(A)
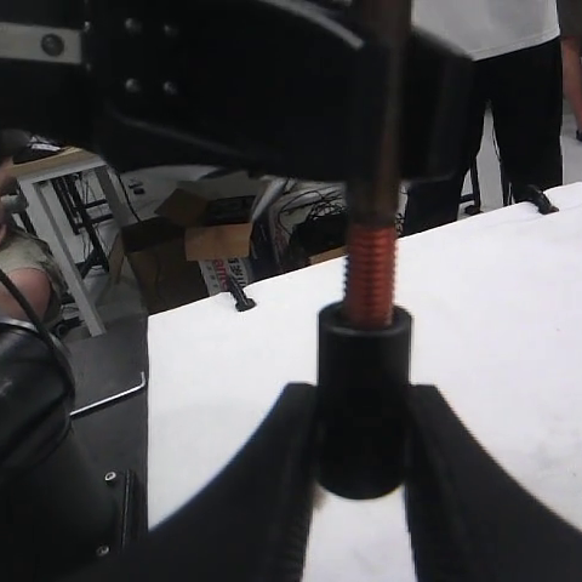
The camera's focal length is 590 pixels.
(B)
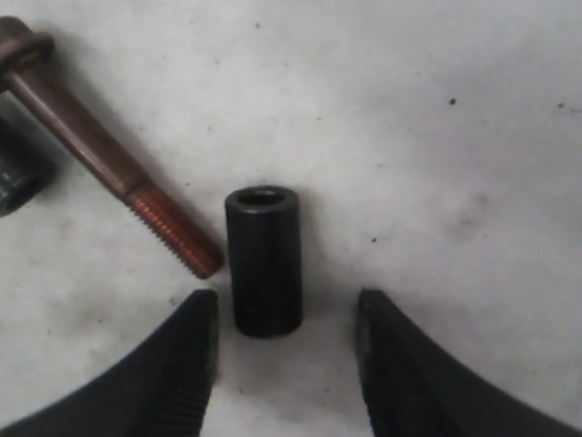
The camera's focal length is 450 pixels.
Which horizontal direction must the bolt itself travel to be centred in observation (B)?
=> Right.
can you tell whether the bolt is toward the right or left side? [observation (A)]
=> Left.
